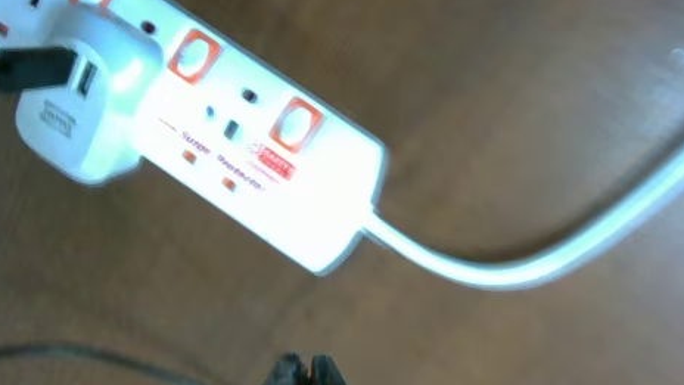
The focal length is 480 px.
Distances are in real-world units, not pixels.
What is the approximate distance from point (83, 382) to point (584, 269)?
29.8cm

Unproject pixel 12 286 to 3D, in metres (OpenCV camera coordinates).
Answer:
(-0.205, 0.059, 0.282)

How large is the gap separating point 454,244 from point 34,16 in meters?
0.228

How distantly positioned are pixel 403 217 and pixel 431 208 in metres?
0.014

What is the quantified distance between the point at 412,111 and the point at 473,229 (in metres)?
0.064

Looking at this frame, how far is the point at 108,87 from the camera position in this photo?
18.4cm

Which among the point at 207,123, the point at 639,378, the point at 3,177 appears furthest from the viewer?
the point at 3,177

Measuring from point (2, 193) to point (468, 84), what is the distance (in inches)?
10.52

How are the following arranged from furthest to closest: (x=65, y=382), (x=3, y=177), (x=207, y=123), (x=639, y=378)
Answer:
(x=65, y=382), (x=3, y=177), (x=639, y=378), (x=207, y=123)

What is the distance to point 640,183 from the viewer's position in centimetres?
22.1

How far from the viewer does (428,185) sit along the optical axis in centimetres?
23.3

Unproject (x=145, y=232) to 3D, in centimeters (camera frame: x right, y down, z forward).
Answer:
(-11.0, 2.2, 26.1)

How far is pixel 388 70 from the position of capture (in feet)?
0.735

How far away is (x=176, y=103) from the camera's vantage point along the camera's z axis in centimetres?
21.4

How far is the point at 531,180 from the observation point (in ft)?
0.744

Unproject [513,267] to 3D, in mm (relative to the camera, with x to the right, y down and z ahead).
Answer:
(83, 36, 236)

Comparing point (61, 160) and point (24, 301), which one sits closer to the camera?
point (61, 160)

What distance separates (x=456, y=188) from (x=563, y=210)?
0.049m

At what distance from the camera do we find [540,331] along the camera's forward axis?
0.797 ft

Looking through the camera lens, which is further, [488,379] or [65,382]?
[65,382]

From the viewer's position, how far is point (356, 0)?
0.719ft

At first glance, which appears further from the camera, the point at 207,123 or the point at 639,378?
the point at 639,378

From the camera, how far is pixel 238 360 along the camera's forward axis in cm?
27.0
